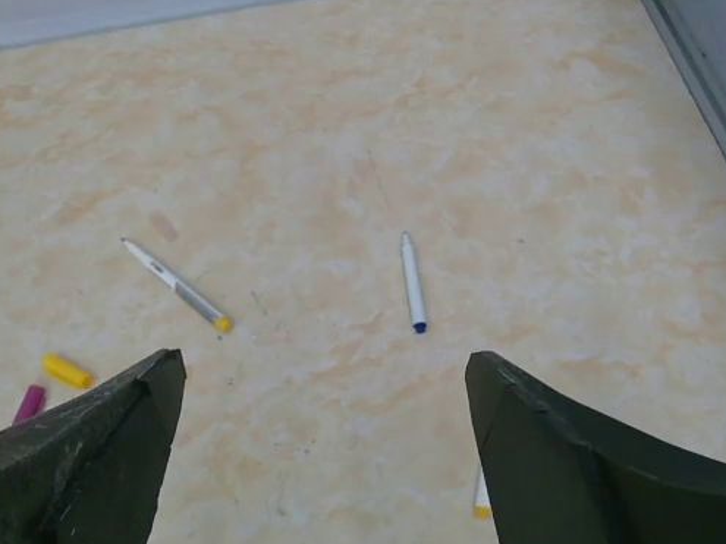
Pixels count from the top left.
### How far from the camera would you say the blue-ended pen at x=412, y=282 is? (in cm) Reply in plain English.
Roughly 42.1cm from the viewpoint.

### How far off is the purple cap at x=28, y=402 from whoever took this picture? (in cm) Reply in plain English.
It's 40.1cm away.

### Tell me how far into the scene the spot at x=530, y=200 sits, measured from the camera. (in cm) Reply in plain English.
It's roughly 45.7cm from the lens.

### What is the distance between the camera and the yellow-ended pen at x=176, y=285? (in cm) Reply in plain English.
About 44.4cm.

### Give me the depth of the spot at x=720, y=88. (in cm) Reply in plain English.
49.8cm.

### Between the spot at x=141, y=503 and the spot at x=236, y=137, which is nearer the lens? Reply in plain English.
The spot at x=141, y=503, I think.

